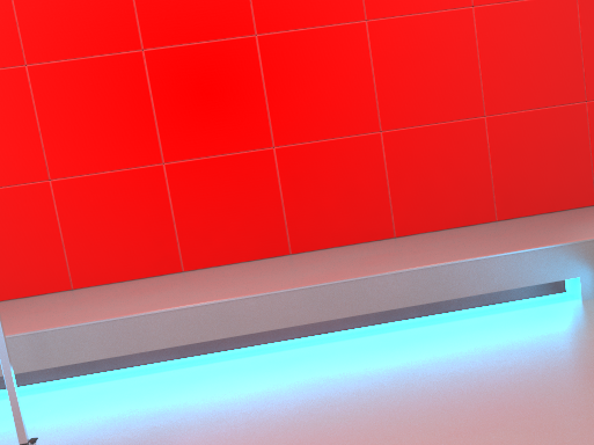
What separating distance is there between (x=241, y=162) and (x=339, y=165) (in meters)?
0.45

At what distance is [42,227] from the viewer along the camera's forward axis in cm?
471

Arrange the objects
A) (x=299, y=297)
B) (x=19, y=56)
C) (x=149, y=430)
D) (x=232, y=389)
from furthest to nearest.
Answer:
(x=19, y=56) → (x=299, y=297) → (x=232, y=389) → (x=149, y=430)

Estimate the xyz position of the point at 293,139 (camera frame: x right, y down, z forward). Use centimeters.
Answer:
(-1, -38, 475)

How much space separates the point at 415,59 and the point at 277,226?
3.26 ft

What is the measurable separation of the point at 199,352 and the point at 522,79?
1976mm

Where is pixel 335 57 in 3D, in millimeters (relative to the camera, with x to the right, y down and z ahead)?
(176, -743, 4720)

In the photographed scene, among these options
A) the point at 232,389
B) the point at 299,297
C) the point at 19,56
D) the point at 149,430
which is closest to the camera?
the point at 149,430

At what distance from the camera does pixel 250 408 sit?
341 centimetres

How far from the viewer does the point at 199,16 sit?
15.3 ft

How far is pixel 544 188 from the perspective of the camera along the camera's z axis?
4878 millimetres

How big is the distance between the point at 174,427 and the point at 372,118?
1.97 metres

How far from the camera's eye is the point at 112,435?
11.0ft

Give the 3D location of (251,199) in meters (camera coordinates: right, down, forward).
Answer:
(-0.20, -0.10, 4.77)

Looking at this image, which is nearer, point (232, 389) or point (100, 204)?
point (232, 389)

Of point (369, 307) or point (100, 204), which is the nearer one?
point (369, 307)

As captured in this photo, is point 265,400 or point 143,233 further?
point 143,233

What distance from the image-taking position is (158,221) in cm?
474

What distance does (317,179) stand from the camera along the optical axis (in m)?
4.78

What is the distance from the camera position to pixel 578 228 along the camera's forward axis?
4.37 m

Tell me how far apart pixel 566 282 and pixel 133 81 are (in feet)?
6.83

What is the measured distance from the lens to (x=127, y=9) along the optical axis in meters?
4.62

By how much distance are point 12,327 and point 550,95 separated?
2.62 m
